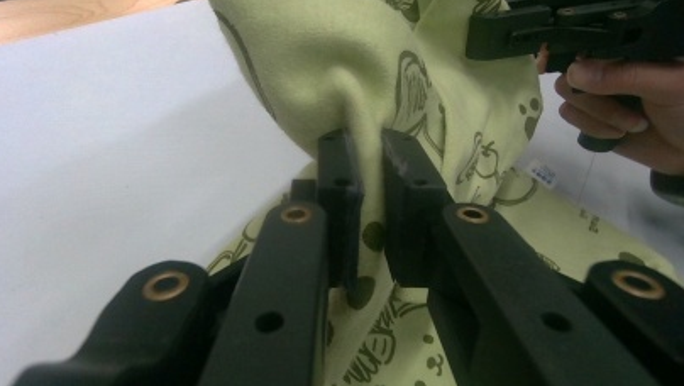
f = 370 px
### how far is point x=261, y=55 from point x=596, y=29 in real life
6.8 in

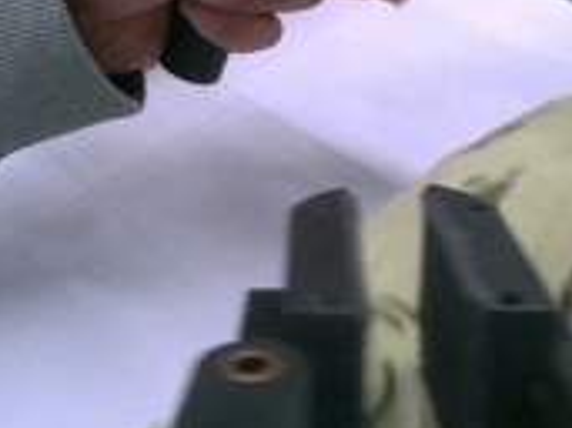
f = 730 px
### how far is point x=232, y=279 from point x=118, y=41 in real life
4.0 in

